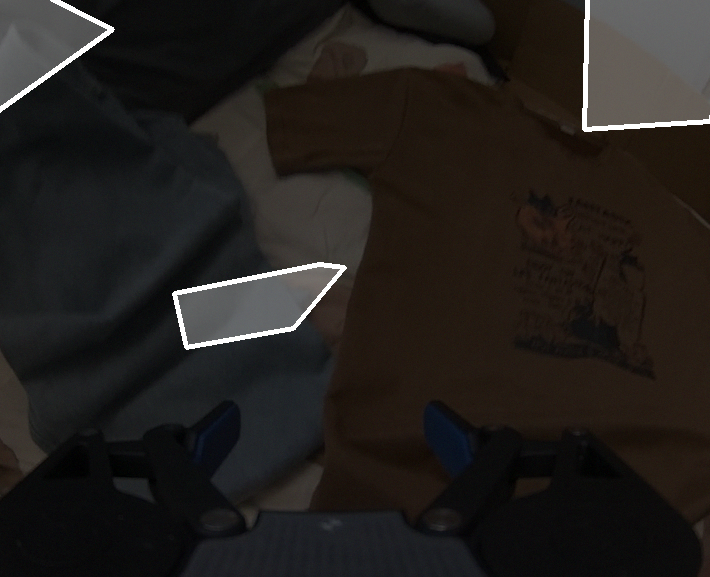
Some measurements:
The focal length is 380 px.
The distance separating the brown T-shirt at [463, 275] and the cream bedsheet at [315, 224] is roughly 149 mm.
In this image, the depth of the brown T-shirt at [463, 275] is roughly 347 mm.
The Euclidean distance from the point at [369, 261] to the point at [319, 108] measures 242 mm.
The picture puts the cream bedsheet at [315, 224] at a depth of 363 mm.
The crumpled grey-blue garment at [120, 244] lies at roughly 255 mm from the camera.
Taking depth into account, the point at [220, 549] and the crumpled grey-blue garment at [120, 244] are 274 mm apart.
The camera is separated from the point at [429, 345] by 307 mm.
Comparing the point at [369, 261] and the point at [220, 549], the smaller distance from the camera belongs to the point at [220, 549].
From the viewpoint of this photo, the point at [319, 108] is 449 mm away.
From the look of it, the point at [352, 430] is 266 mm from the camera.
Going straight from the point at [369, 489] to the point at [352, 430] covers 46 mm.
